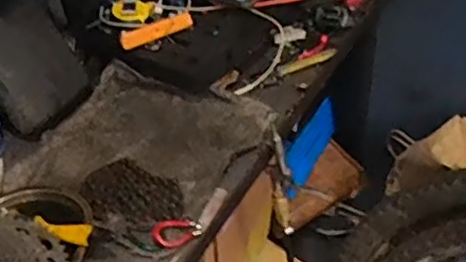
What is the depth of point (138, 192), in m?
0.762
